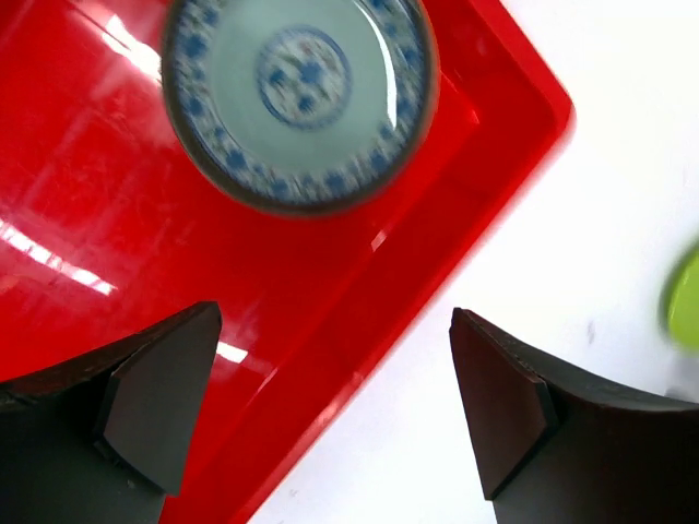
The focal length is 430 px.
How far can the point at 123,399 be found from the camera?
0.290ft

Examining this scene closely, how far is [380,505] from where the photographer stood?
444 millimetres

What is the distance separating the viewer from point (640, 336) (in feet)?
1.526

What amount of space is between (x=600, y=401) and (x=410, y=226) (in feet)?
0.832

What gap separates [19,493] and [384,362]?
1.074 ft

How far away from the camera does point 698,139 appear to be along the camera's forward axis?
38.9cm

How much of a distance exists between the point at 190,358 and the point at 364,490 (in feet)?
1.211

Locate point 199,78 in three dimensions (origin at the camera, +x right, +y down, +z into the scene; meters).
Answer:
(-0.078, -0.097, 0.220)

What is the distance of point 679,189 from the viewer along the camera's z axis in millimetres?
404

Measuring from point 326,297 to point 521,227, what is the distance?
17.9cm

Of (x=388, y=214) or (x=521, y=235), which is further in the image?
(x=521, y=235)

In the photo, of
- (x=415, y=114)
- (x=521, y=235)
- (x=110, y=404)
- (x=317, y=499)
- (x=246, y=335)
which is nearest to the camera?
(x=110, y=404)

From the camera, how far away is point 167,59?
212mm

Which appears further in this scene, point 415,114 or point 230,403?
point 230,403

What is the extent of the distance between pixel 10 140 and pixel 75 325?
121 millimetres

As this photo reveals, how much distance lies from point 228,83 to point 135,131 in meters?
0.074

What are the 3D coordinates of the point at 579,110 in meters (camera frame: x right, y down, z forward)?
(0.186, -0.125, 0.343)

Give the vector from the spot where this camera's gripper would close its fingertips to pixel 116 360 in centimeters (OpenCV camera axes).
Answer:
(-4.4, 0.4, -5.8)

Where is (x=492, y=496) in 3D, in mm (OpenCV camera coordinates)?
(35, 56, 104)

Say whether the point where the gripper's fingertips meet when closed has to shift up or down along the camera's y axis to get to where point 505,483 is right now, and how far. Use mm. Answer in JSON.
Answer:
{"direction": "down", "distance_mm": 32}

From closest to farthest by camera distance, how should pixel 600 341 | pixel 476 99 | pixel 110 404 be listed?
1. pixel 110 404
2. pixel 476 99
3. pixel 600 341

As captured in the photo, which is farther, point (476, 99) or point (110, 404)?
point (476, 99)

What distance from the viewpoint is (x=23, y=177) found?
0.819ft

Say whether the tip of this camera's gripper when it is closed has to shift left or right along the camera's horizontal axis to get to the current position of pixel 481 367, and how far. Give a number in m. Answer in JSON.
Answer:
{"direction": "right", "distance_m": 0.041}

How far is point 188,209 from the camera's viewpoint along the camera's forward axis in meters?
0.282

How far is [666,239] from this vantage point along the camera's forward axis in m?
0.423

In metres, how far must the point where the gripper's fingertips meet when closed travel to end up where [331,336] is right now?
0.173
